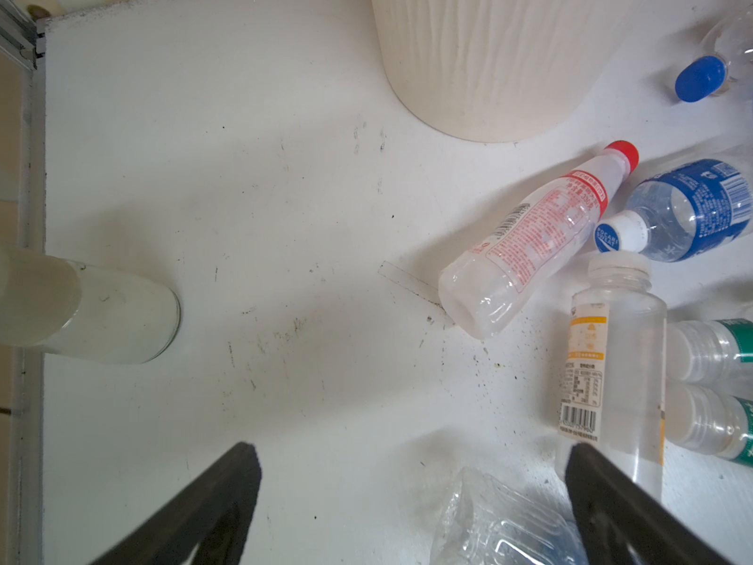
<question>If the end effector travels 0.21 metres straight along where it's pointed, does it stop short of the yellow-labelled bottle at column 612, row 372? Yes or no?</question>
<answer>No.</answer>
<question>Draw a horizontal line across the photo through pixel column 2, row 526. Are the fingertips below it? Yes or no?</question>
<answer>No.</answer>
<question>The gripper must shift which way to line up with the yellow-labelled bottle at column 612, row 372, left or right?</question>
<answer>Easy: right.</answer>
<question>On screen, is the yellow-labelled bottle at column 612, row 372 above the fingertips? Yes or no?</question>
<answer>Yes.</answer>
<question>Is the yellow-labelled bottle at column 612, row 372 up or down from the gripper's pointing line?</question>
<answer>Move down.</answer>
